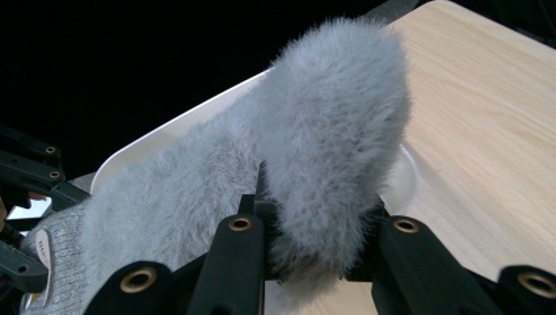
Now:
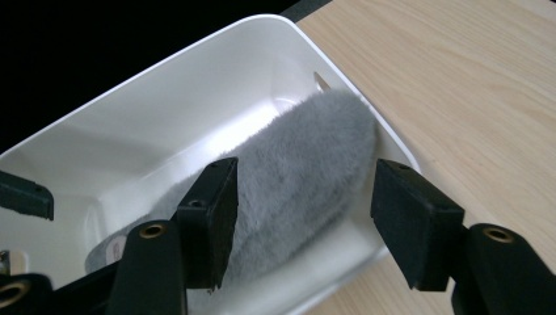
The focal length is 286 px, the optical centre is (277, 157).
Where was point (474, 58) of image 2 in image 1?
[475, 89]
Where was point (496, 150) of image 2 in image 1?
[491, 163]
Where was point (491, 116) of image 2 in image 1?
[488, 136]
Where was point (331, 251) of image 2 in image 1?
hidden
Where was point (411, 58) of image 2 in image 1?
[422, 89]
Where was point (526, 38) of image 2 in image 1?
[520, 74]
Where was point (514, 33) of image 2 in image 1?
[510, 69]
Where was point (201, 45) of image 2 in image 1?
[257, 79]
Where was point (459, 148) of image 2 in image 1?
[460, 161]
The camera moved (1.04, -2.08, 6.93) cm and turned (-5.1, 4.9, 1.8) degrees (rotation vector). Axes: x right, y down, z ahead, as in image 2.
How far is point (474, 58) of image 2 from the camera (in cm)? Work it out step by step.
In image 1: (475, 89)
Lens distortion: small
Corrected for the turn = (475, 89) rotated by (5.1, -4.9, -1.8) degrees = (443, 60)
Disparity in x = 443 - 474 = -31 px
Pixels from centre = 443 - 277 = 166 px
Depth = (focal length * move right - pixels from centre * move ahead) / disparity = (286 * 1.04 - 166 * 6.93) / (-31) = (297.44 - 1150.38) / (-31) = -852.94 / (-31) = 27.5 cm
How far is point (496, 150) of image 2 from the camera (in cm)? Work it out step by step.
In image 1: (491, 163)
Lens distortion: small
Corrected for the turn = (491, 163) rotated by (5.1, -4.9, -1.8) degrees = (455, 132)
Disparity in x = 455 - 496 = -41 px
Pixels from centre = 455 - 277 = 178 px
Depth = (focal length * move right - pixels from centre * move ahead) / disparity = (286 * 1.04 - 178 * 6.93) / (-41) = (297.44 - 1233.54) / (-41) = -936.1 / (-41) = 22.8 cm
